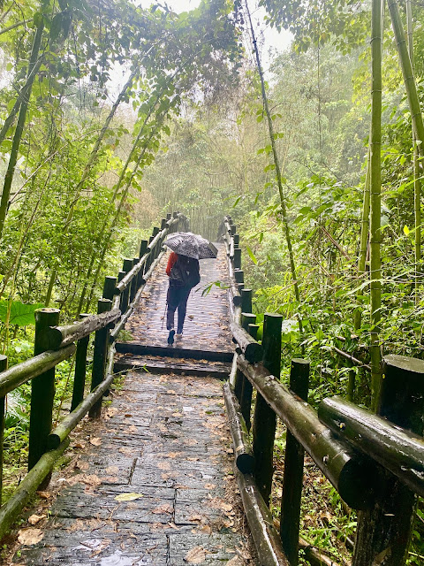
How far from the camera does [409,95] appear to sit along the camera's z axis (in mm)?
2172

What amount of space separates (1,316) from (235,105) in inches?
202

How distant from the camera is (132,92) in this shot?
195 inches

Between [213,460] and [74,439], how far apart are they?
3.86 ft

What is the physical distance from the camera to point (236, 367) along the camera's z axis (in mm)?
4070

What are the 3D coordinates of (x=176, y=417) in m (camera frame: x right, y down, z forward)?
(-0.36, 1.36, 3.89)

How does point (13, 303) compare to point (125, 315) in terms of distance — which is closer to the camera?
point (13, 303)

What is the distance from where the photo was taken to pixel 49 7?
2746 mm

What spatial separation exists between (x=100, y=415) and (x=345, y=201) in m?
2.96

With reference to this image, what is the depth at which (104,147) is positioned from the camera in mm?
5148

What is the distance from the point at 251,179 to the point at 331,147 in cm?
428

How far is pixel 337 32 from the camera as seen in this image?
14.9ft

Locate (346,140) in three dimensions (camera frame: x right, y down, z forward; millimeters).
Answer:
(6268, -6637, 17906)

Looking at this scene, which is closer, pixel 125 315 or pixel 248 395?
pixel 248 395

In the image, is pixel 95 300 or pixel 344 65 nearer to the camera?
pixel 95 300

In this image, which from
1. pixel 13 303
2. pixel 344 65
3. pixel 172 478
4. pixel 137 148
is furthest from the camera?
pixel 344 65

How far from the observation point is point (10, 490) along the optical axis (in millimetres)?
2598

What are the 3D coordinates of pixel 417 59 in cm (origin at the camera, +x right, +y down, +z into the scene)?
(211, -229, 395)

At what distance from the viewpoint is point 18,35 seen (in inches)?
141

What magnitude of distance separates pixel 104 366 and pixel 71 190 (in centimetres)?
282

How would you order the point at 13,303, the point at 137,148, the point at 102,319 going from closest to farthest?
1. the point at 102,319
2. the point at 13,303
3. the point at 137,148

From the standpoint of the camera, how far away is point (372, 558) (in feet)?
3.61

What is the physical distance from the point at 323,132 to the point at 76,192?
610 inches
